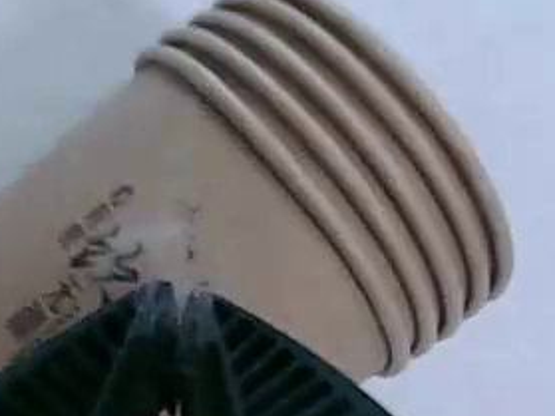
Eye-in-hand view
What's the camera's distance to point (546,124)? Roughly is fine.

About 9 in from the camera.

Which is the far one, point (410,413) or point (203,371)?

Point (410,413) sits farther back.

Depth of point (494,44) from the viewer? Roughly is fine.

Roughly 9 in from the viewpoint.

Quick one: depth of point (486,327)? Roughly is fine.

Maybe 9 in.

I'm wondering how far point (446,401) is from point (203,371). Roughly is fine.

It's about 4 in.

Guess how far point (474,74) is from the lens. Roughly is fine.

The depth is 9 in.

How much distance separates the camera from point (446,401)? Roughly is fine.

Approximately 9 in.

